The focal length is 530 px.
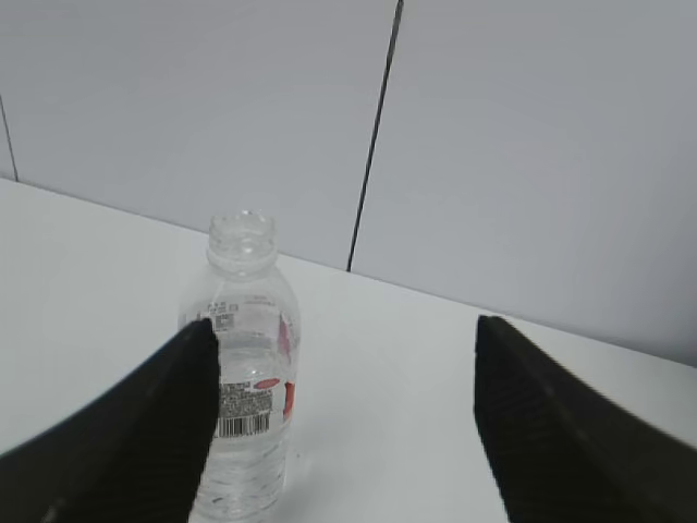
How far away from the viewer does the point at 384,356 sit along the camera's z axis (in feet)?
1.555

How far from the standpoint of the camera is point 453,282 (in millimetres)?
540

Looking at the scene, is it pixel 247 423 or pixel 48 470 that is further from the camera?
pixel 247 423

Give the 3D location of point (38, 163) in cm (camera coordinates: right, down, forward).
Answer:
(-33.2, -8.3, 57.3)

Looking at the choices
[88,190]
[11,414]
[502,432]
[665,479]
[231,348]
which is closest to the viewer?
[665,479]

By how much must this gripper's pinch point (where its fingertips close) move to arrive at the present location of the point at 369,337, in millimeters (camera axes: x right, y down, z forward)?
(18, 62, 370)

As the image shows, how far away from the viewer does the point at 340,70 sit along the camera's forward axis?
17.34 inches

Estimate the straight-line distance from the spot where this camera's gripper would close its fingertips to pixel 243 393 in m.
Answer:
0.153

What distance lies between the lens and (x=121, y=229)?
55.9 centimetres

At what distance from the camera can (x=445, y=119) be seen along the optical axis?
0.446 metres

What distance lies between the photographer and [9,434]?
14.38 inches

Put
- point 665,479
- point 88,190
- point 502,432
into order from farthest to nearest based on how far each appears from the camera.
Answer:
1. point 88,190
2. point 502,432
3. point 665,479

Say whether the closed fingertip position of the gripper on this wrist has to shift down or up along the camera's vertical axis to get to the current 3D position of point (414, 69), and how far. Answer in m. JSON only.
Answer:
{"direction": "up", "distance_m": 0.163}

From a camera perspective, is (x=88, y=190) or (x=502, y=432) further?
(x=88, y=190)

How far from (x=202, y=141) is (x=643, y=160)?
386 millimetres

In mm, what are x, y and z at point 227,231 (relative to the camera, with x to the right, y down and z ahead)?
(-55, -5, 235)

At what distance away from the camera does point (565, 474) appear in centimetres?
7.5

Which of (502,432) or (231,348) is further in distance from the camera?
(231,348)

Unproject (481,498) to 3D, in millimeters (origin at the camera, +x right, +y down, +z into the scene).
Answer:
(92, 181, 380)

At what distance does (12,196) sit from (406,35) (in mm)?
449

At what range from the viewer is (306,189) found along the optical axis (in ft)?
1.689

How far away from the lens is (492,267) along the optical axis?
521 mm

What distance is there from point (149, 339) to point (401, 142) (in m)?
0.271

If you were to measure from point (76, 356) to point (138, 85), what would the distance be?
24.4 centimetres

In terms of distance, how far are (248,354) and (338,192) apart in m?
0.277

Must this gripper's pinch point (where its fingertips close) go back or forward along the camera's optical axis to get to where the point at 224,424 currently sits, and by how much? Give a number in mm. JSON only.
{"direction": "forward", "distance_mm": 143}

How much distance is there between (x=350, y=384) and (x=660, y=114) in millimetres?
321
